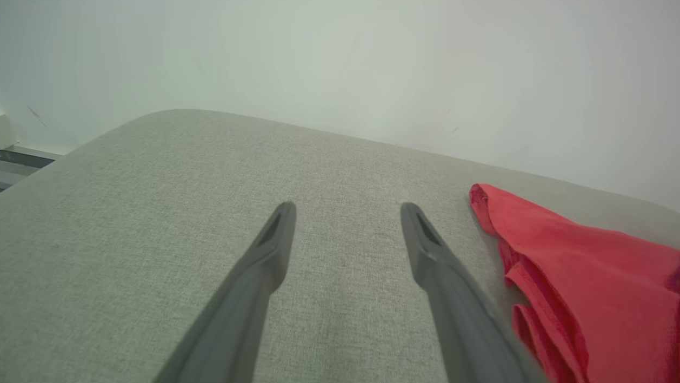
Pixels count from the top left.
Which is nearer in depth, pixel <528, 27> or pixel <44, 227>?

Pixel <44, 227>

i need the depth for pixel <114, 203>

8.6 inches

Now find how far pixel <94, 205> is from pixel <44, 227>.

1.4 inches

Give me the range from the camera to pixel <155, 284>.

6.7 inches

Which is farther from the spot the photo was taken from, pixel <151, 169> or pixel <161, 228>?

Pixel <151, 169>

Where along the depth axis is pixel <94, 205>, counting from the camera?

8.4 inches

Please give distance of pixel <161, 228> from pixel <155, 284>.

2.0 inches

